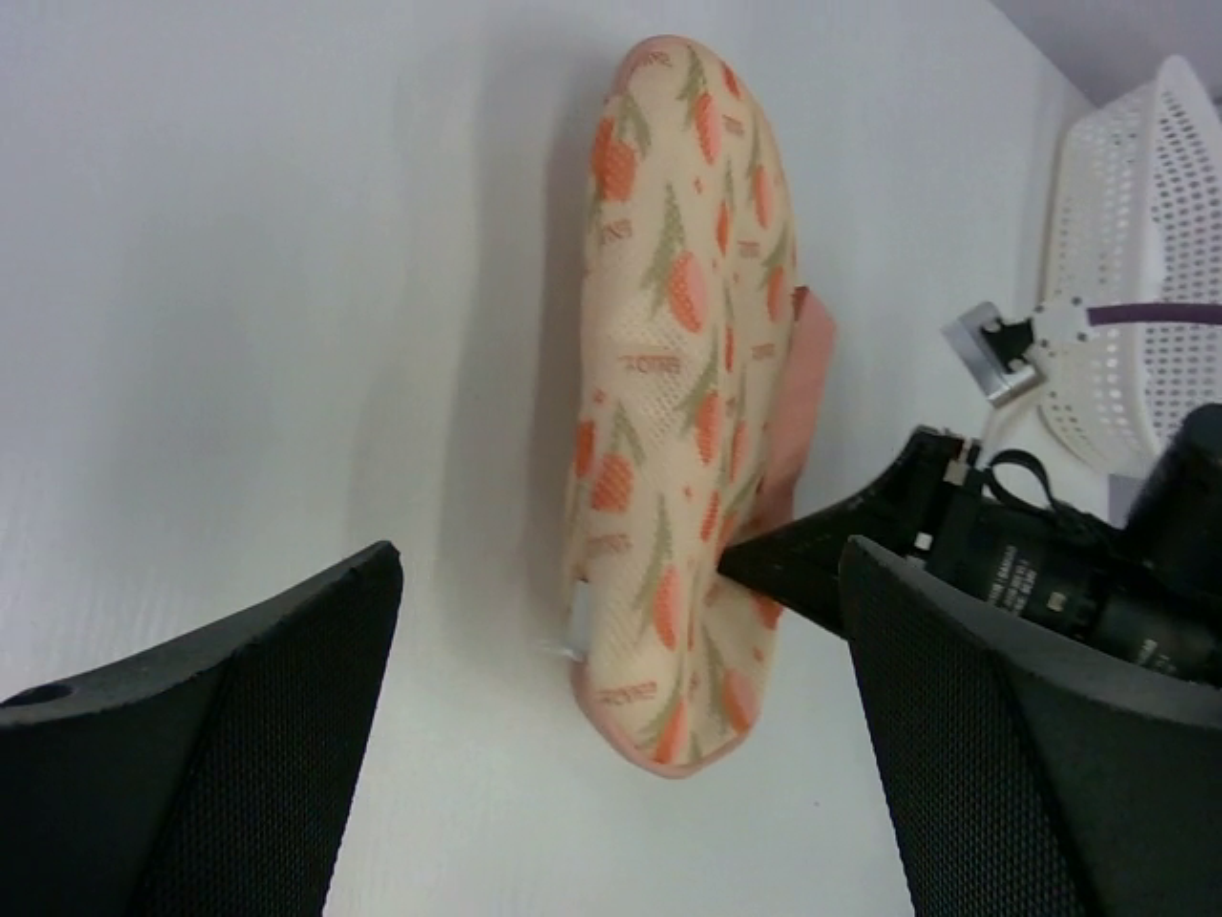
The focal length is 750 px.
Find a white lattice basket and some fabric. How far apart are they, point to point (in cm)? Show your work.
White lattice basket: pixel (1135, 230), depth ≈ 57.4 cm
Fabric: pixel (701, 333), depth ≈ 29.4 cm
Offset across the image ≈ 38.9 cm
Depth offset = 57.4 - 29.4 = 28.0 cm
Total distance = √(offset across the image² + depth offset²) = √(38.9² + 28.0²) = 47.9 cm
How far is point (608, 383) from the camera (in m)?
0.282
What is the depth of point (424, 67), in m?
0.306
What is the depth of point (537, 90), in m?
0.338
